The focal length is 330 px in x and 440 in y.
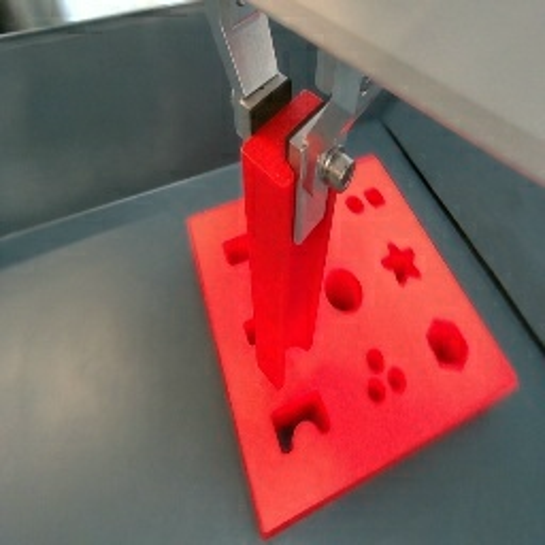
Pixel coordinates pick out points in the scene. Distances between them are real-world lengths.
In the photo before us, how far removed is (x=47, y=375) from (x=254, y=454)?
0.214 meters

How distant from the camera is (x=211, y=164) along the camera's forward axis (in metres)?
0.443

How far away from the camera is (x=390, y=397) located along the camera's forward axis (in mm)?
264

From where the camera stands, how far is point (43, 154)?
0.362 m

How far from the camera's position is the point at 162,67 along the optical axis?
0.366 meters

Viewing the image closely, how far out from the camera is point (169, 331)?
13.37 inches

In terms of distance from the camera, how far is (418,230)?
1.128 feet

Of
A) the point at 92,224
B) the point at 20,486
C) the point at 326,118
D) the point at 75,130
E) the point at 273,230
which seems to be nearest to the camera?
the point at 326,118

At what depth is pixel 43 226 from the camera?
396mm

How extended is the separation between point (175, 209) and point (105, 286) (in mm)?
108

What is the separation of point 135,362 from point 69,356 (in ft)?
0.216

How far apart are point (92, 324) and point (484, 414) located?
1.279ft

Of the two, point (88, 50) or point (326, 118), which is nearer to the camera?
point (326, 118)

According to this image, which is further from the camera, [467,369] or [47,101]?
[47,101]

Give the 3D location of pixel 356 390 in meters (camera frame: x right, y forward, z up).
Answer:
(0.072, 0.266, -0.071)

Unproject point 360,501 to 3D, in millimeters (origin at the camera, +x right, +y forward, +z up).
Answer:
(79, 275, -143)

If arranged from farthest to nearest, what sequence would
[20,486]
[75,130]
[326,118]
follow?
[75,130] > [20,486] > [326,118]

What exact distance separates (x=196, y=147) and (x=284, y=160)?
1.068 ft

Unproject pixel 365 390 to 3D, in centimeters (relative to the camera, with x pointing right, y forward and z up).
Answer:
(7.9, 26.6, -7.1)

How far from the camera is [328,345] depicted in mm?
283

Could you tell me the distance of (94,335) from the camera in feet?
1.099

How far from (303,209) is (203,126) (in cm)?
32.0

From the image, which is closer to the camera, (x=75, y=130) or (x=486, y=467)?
(x=486, y=467)
